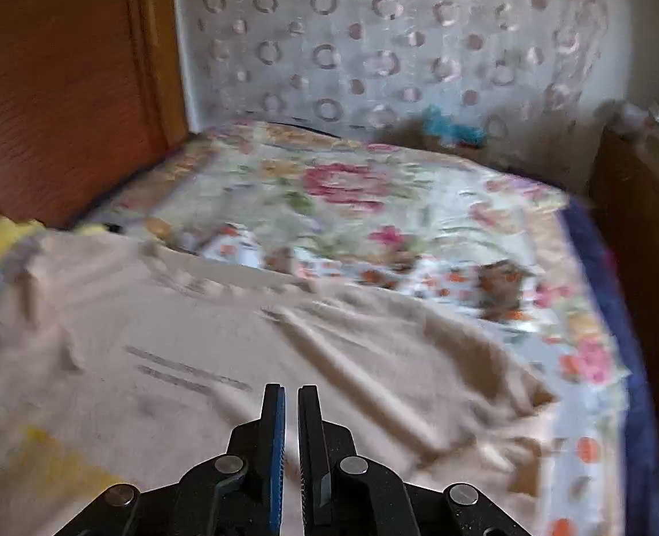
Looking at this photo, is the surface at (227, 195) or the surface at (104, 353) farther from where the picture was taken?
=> The surface at (227, 195)
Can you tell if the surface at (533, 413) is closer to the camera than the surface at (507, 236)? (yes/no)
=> Yes
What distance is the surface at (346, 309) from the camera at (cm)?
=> ~26 centimeters
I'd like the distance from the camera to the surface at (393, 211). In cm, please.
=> ~86 centimeters
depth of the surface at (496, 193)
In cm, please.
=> ~100 centimeters
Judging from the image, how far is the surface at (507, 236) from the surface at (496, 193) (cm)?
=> ~23 centimeters
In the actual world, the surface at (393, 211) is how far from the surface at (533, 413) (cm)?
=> ~71 centimeters
